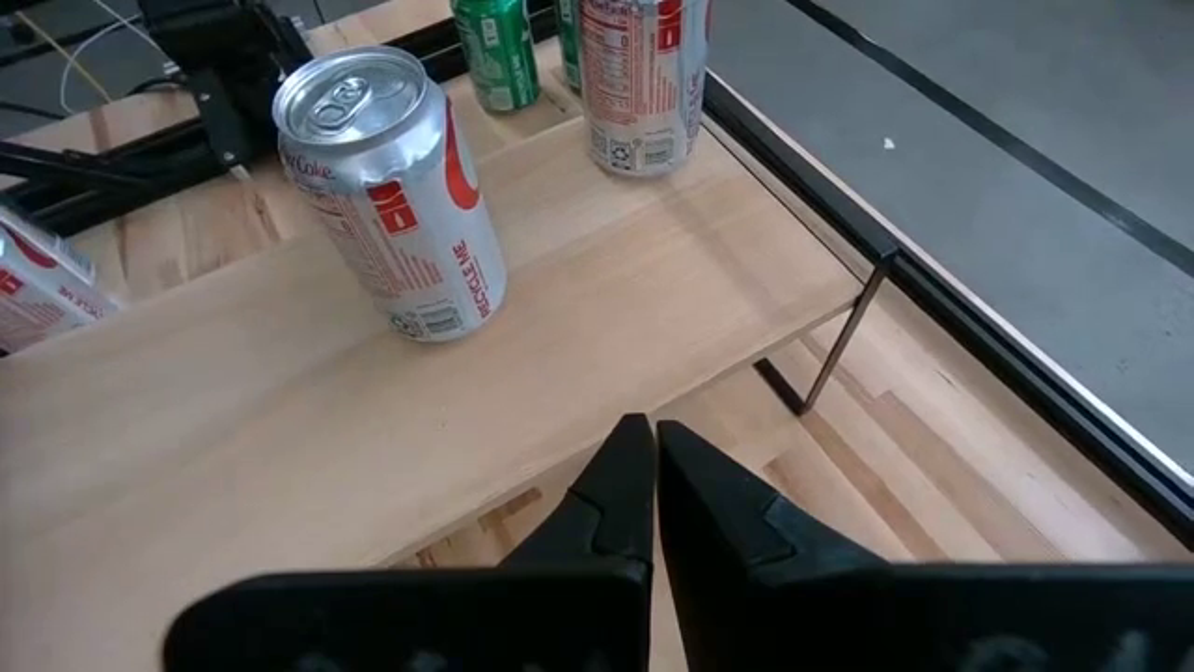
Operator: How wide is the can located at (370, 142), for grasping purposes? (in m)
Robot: Close to 0.063 meters.
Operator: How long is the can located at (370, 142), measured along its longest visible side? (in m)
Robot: Around 0.130 meters long.
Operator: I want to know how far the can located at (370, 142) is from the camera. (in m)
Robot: About 0.206 meters from the camera.
